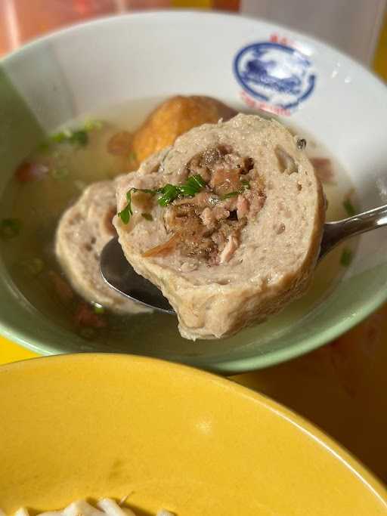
[request] Judging by depth only, is the meat chunk filling at (215,206) nearer to the viewer than the spot at (255,8)?
a. No
b. Yes
[reply] b.
[request] Distance between the large sliced meatball at (224,224) and the meat chunk filling at (215,206) please
Report lengths in mm. A rough figure will do.
[reply] 6 millimeters
[request] What depth would a depth sensor at the camera report for the large sliced meatball at (224,224)?
a. 167 millimeters
b. 289 millimeters
[reply] b.
[request] Say which is more distant from the camera: the spot at (330,378) or the spot at (137,120).
a. the spot at (137,120)
b. the spot at (330,378)
[reply] a.
[request] What depth does the camera see the golden fried tofu at?
a. 658 millimeters
b. 190 millimeters
c. 353 millimeters
[reply] c.
[request] Give the depth of the spot at (150,251) relative to the camera.
a. 469 millimeters
b. 284 millimeters
[reply] b.
[request] How far from the golden fried tofu at (176,122) is the spot at (150,251)?
a. 83 millimeters
b. 45 millimeters
[reply] a.
